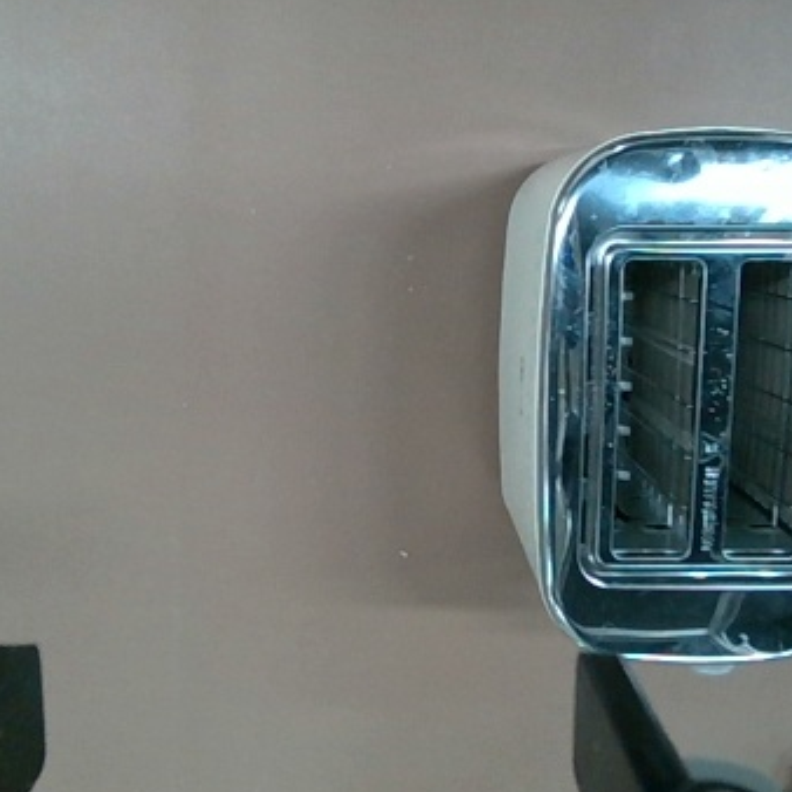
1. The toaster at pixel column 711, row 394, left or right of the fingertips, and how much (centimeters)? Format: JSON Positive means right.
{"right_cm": 16.6}
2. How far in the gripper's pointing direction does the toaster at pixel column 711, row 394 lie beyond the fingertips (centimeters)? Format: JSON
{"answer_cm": 25.0}
